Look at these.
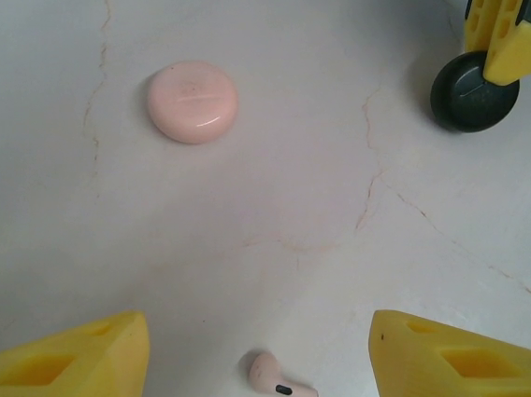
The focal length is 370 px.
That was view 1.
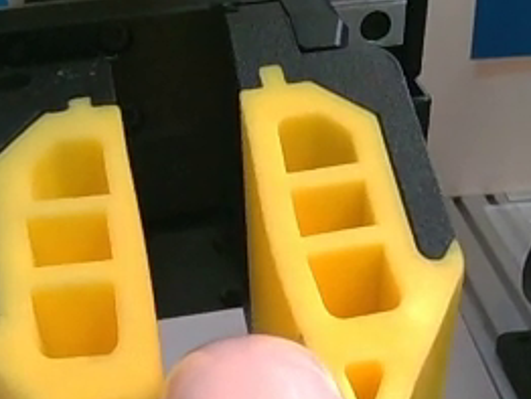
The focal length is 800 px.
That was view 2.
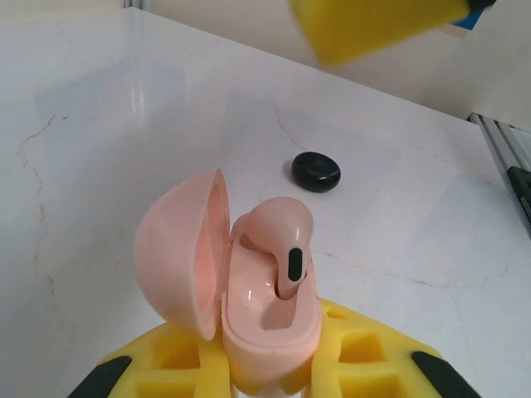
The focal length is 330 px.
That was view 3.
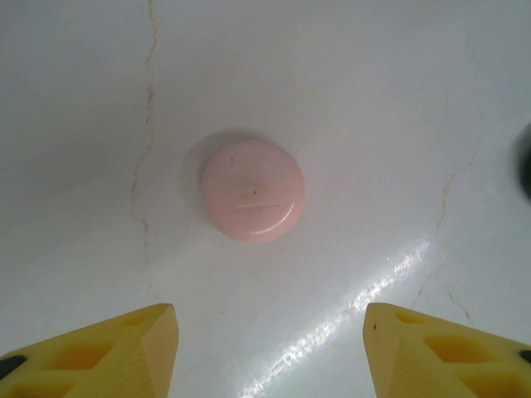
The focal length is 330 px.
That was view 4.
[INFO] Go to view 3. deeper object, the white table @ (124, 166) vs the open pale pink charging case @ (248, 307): The white table
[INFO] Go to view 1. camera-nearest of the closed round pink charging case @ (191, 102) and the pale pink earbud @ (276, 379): The pale pink earbud
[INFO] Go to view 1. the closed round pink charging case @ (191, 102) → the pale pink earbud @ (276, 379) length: 14 centimeters
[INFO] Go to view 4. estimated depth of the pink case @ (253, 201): 15 centimeters
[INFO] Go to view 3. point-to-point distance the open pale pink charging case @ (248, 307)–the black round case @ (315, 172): 25 centimeters
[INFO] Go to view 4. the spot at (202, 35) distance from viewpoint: 16 centimeters
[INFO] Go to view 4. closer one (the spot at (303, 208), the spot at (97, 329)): The spot at (97, 329)
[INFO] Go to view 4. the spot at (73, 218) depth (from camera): 16 centimeters
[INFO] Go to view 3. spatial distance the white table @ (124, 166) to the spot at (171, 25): 46 centimeters
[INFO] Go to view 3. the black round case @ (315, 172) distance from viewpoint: 31 centimeters
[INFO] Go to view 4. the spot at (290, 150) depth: 17 centimeters
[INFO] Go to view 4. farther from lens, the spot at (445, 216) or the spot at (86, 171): The spot at (445, 216)
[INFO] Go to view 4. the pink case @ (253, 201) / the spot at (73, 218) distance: 9 centimeters
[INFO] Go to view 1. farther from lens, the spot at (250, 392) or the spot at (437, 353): The spot at (250, 392)
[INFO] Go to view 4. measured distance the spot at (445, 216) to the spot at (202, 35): 16 centimeters
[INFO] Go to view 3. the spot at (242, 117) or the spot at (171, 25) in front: The spot at (242, 117)
